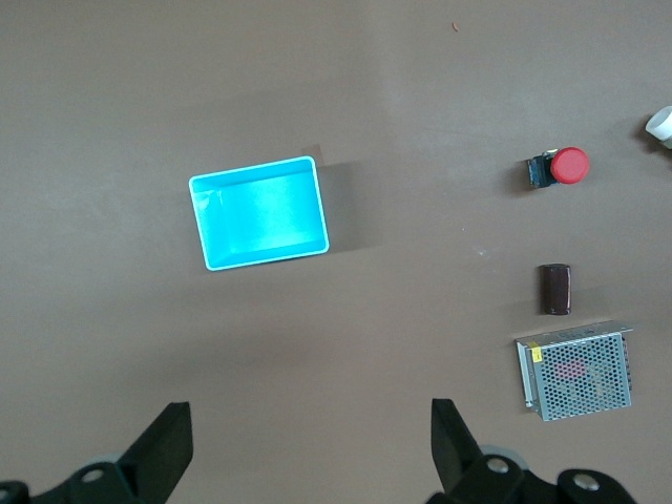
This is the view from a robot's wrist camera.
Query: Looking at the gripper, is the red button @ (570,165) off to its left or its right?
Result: right
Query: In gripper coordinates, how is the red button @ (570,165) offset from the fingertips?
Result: right: 258 mm, up: 136 mm, forward: 282 mm
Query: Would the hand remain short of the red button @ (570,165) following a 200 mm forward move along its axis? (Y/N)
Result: Y
